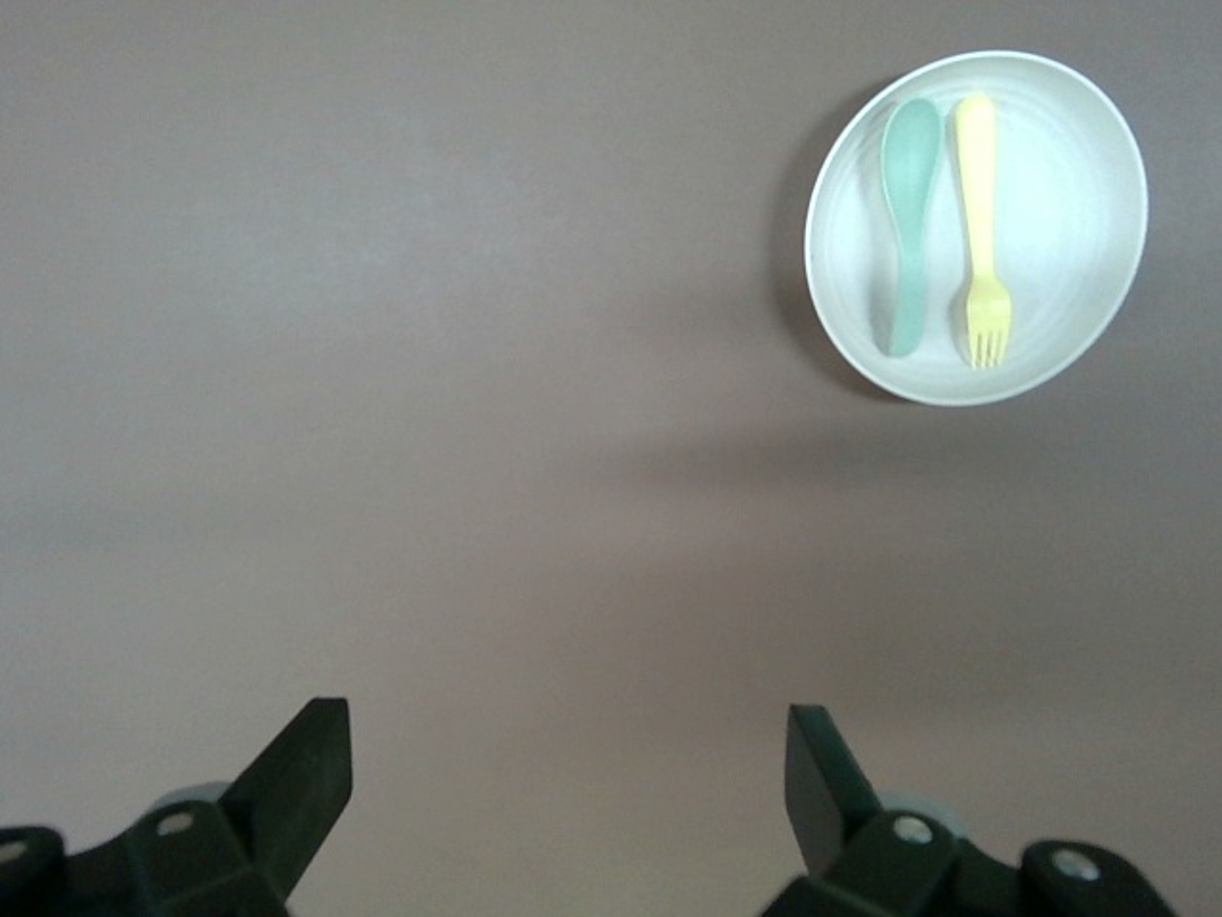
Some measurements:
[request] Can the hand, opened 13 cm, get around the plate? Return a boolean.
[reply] false
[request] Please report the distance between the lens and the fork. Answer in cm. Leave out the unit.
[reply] 43.1
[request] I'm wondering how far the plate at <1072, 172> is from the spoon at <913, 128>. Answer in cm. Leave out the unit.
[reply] 10.6
